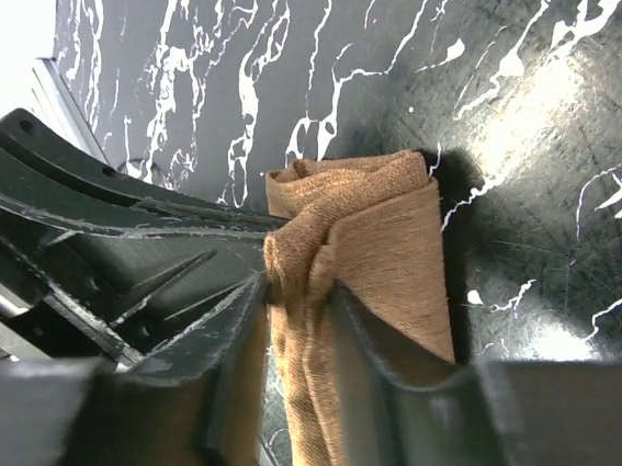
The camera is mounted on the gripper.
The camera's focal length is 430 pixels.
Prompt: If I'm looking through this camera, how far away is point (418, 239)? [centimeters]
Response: 15.6 centimeters

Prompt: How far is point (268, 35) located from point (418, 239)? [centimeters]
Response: 13.5 centimeters

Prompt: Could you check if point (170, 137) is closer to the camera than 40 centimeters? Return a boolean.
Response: true

